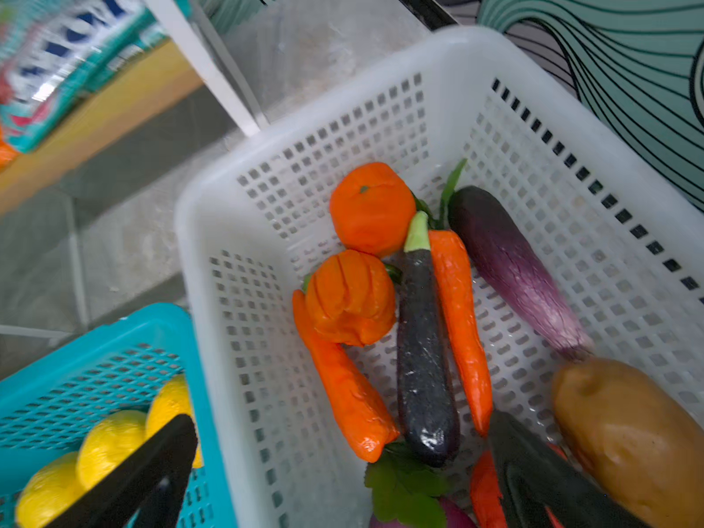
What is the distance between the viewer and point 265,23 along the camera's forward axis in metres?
0.428

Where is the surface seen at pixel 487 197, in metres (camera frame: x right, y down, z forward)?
(0.106, -0.049, 0.239)

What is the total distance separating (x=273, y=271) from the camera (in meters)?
0.279

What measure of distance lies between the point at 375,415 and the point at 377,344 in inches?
2.28

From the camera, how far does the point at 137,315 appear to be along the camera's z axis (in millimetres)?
194

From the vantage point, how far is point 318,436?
0.212 meters

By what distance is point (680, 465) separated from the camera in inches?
6.26

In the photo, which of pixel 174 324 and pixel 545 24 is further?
pixel 545 24

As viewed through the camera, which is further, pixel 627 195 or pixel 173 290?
pixel 173 290

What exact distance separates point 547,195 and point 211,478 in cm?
26.3

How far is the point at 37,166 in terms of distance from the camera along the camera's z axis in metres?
0.173

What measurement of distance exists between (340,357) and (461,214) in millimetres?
143

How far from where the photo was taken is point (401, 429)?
20.9 centimetres

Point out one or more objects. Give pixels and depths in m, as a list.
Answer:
- potato [637, 438]: 0.167 m

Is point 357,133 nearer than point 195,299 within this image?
No

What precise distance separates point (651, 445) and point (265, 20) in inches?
22.79

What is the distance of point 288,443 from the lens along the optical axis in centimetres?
18.5

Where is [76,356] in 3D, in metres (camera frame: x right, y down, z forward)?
(-0.188, 0.059, 0.195)
